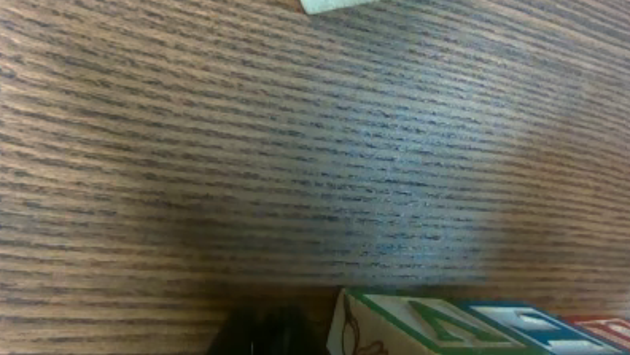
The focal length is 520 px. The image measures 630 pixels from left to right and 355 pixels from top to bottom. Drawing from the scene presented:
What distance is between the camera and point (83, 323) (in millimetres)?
85

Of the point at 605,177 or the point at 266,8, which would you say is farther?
the point at 605,177

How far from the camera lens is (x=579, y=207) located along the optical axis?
0.477 feet

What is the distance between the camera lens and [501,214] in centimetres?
13.0

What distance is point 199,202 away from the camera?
91 mm

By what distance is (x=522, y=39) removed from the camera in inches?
4.86

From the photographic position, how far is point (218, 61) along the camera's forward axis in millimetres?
88

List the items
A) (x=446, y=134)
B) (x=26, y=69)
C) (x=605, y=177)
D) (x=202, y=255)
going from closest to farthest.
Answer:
(x=26, y=69), (x=202, y=255), (x=446, y=134), (x=605, y=177)

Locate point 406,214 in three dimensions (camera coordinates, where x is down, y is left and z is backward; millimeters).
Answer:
(8, -20, -115)

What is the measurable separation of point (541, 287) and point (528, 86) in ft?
0.176

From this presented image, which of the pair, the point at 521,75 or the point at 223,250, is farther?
the point at 521,75

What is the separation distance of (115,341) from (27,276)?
19 mm

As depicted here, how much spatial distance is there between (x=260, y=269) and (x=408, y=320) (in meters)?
0.029

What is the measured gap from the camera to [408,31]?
4.20 inches

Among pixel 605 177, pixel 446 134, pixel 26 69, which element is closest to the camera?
pixel 26 69

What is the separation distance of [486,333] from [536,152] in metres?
0.052

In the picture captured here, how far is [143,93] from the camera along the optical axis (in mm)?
83

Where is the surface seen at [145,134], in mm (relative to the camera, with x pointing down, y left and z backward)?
(-7, 28, -84)

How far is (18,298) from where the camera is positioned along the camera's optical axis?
0.259 ft

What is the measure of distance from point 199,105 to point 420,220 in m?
0.057

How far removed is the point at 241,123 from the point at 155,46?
0.066 feet

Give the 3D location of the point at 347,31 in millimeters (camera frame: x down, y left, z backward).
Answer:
(-28, -6, -100)

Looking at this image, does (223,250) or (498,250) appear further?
(498,250)
